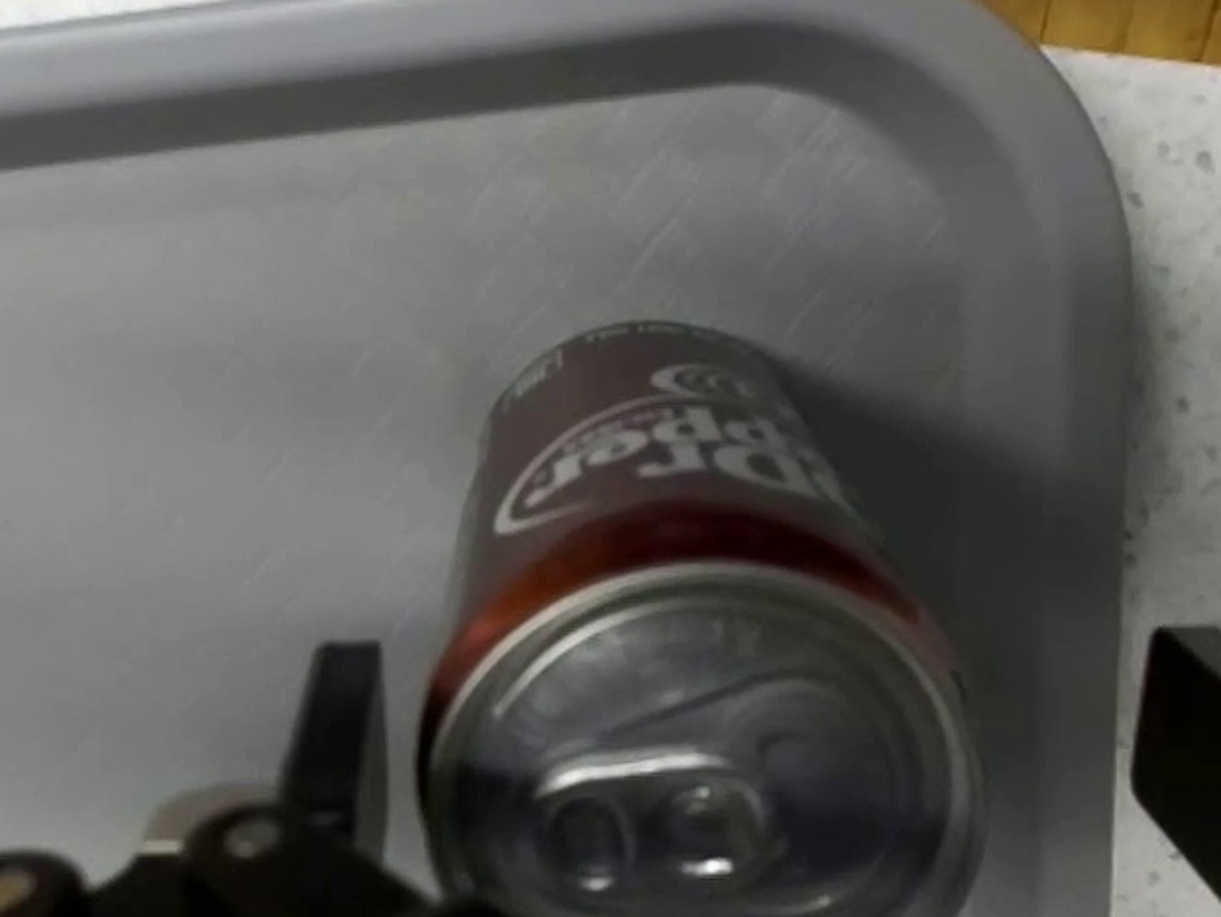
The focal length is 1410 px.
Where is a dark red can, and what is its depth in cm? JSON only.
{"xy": [694, 744], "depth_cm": 13.4}
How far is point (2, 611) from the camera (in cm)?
24.6
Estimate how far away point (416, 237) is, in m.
0.222
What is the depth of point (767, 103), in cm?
21.3
